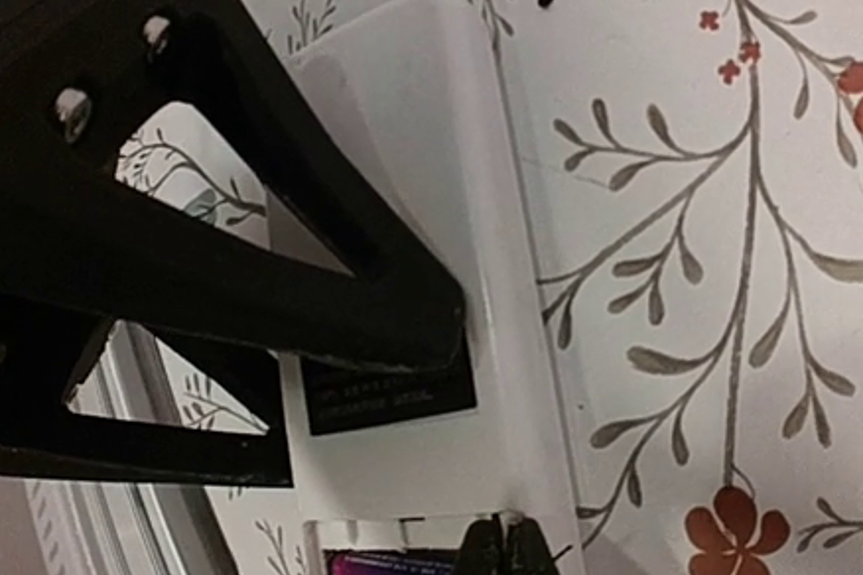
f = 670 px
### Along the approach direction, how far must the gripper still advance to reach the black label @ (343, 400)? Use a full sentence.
Projected onto the approach axis, the distance from the fingertips to the black label @ (343, 400) comes to 1.0 in.

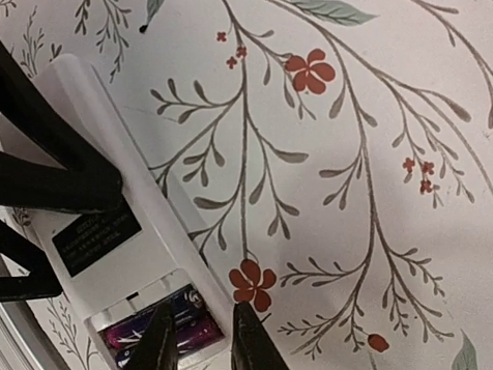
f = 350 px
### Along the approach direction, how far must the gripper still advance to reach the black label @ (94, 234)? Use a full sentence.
Projected onto the approach axis, the distance from the fingertips to the black label @ (94, 234) comes to 1.2 in.

